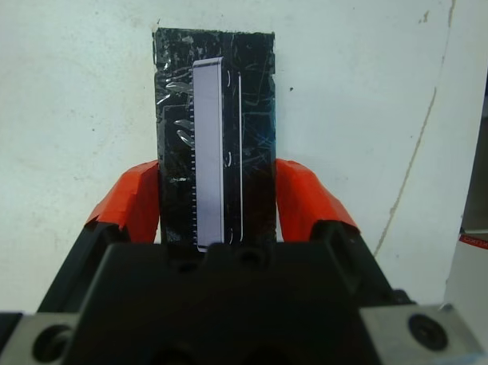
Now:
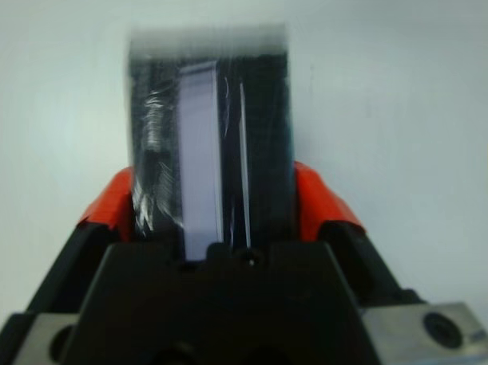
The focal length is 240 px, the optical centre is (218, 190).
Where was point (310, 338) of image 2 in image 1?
on the gripper
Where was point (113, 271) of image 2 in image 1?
on the gripper
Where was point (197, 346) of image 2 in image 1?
on the gripper
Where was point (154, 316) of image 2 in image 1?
on the gripper
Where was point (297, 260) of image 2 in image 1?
on the gripper
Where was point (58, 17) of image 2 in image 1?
out of view
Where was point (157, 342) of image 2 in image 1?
on the gripper
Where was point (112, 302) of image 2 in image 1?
on the gripper
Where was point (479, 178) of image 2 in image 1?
out of view
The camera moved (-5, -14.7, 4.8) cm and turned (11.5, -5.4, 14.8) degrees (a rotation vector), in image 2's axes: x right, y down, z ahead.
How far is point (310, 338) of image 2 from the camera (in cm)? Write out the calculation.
Match in image 1: it moves with the camera, so can't triangulate
Estimated depth ≈ 4.3 cm
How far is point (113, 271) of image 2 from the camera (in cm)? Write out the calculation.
Match in image 1: it moves with the camera, so can't triangulate
Estimated depth ≈ 5.4 cm
